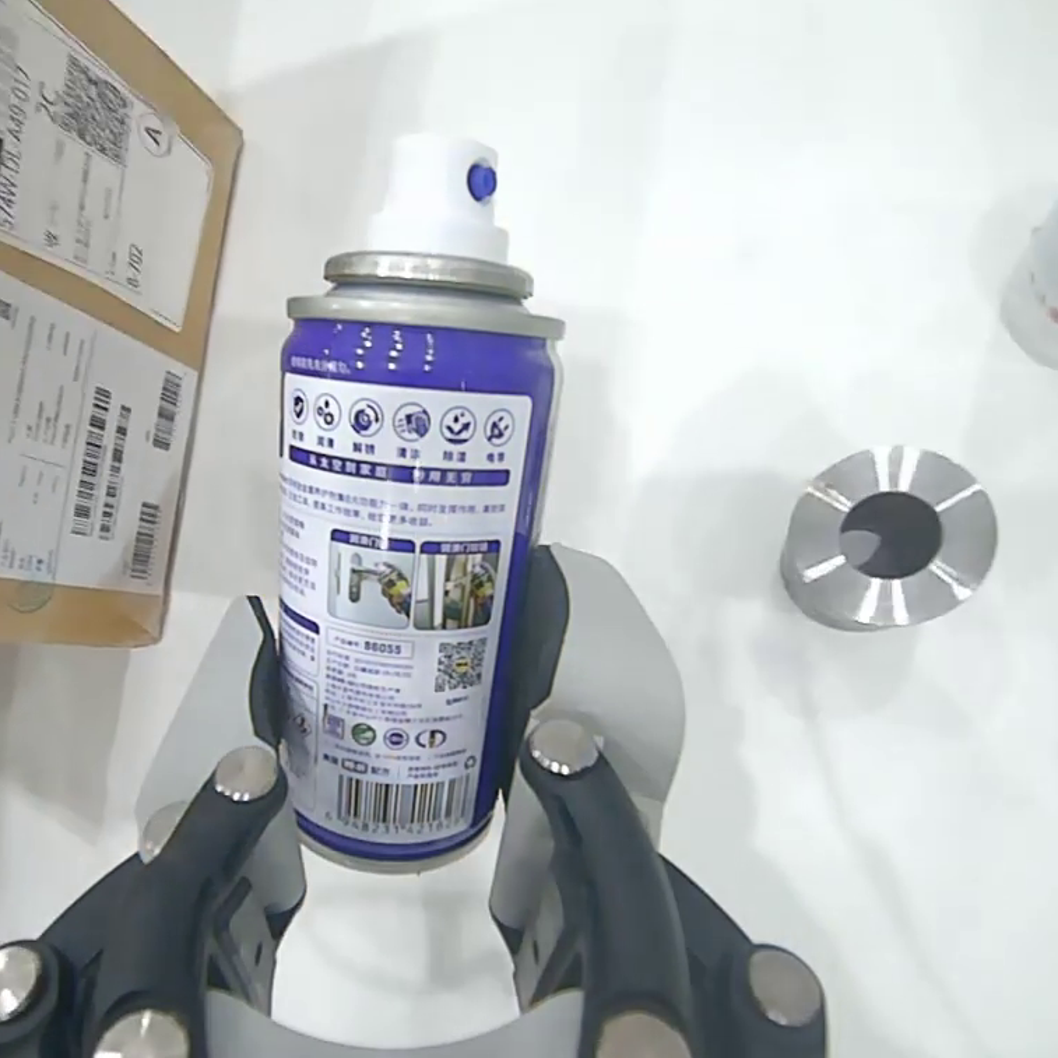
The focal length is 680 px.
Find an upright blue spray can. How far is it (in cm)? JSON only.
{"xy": [418, 464], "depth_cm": 8.6}
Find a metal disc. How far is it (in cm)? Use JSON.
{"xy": [892, 538], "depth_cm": 13.9}
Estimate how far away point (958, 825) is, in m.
0.172
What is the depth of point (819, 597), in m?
0.146
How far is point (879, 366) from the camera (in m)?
0.188
